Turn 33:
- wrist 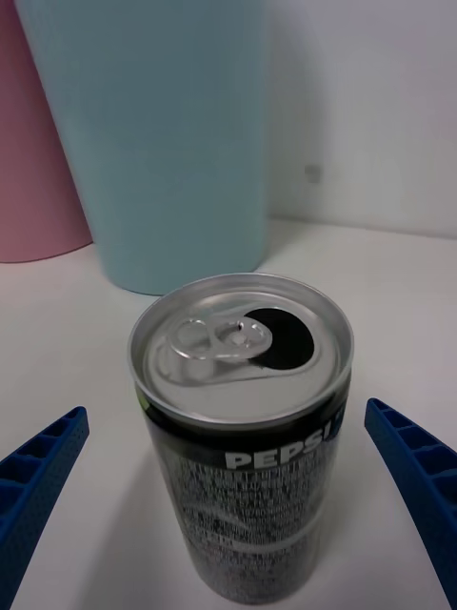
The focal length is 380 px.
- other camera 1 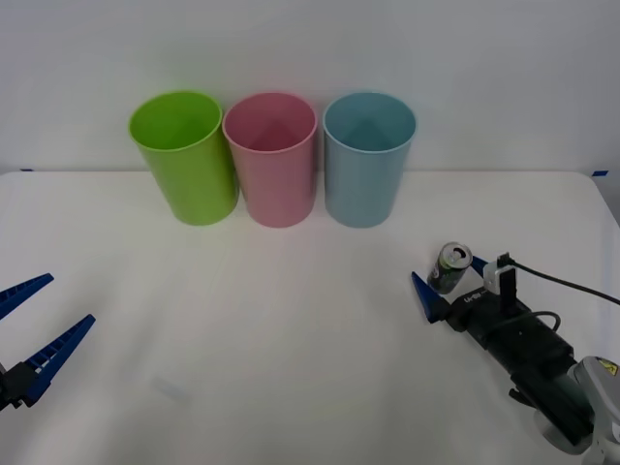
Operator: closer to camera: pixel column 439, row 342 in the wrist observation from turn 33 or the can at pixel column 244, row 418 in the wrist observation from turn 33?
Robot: can at pixel column 244, row 418 in the wrist observation from turn 33
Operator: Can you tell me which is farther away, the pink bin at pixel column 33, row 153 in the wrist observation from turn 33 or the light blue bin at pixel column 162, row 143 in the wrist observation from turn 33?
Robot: pink bin
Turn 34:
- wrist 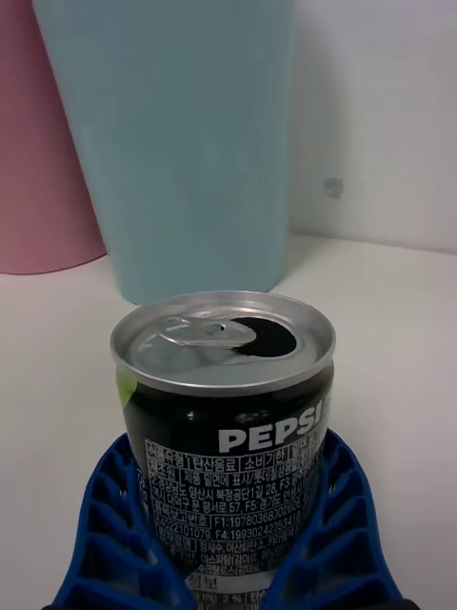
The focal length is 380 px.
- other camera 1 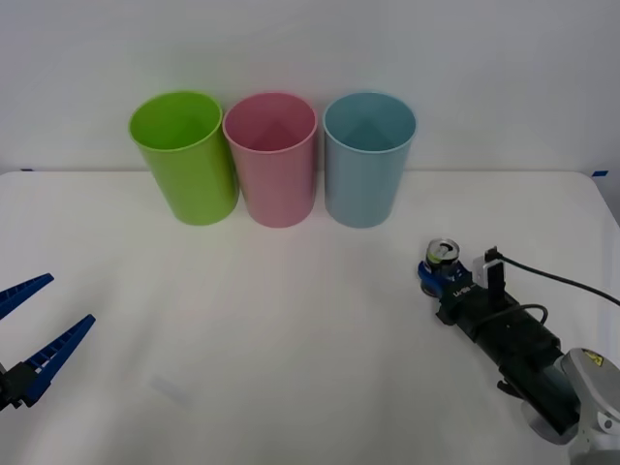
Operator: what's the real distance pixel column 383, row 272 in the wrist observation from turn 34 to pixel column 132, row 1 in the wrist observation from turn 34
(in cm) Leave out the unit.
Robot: 25.5
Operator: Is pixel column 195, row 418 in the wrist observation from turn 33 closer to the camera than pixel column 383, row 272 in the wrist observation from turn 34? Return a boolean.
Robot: True
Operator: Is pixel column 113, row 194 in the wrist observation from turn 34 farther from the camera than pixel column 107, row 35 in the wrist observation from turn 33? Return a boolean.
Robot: True
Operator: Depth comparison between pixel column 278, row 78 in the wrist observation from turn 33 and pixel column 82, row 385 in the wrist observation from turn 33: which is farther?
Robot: pixel column 278, row 78 in the wrist observation from turn 33
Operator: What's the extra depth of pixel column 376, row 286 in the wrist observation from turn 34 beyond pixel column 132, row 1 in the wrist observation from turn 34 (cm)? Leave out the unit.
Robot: 12.6
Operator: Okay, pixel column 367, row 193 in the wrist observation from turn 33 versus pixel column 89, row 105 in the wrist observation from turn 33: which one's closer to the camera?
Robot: pixel column 89, row 105 in the wrist observation from turn 33
